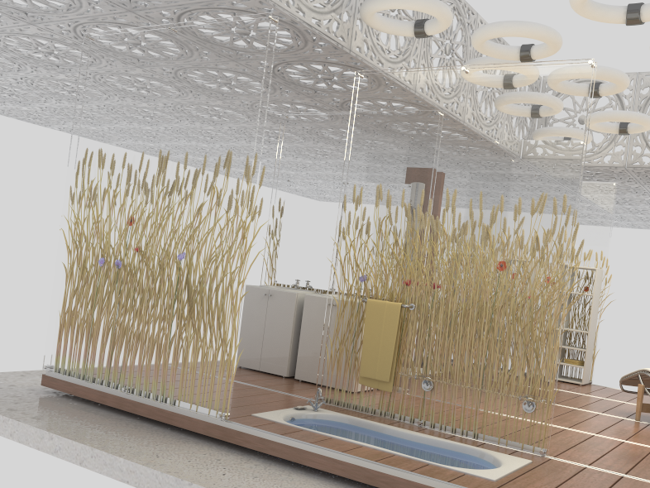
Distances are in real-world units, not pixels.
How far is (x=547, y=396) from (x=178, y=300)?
2508 mm

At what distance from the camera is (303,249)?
7384mm

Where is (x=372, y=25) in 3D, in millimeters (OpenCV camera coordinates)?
(375, -1728, 5877)

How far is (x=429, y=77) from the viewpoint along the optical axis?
545 cm

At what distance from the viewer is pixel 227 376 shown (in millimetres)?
4617

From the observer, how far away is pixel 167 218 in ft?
16.4

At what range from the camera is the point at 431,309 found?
17.2ft

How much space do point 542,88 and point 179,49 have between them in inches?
97.8

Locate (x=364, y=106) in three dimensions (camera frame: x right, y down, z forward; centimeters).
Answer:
(30, -106, 572)

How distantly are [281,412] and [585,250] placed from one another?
5919 mm

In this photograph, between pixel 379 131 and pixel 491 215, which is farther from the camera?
pixel 379 131

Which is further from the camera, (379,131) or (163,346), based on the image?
(379,131)

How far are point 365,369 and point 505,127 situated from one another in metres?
1.99

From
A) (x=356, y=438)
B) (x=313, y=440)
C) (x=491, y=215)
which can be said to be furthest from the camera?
(x=491, y=215)

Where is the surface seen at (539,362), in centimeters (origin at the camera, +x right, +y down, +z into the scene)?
(141, 78, 481)

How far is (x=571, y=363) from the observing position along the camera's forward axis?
929 cm

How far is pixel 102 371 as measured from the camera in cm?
521

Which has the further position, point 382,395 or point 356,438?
point 382,395

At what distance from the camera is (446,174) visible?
17.4ft

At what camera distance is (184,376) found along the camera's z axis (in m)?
4.79

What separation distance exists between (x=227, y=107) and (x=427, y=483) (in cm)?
264

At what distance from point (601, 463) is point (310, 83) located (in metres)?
4.26

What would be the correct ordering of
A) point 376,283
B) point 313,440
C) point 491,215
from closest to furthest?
point 313,440 < point 491,215 < point 376,283
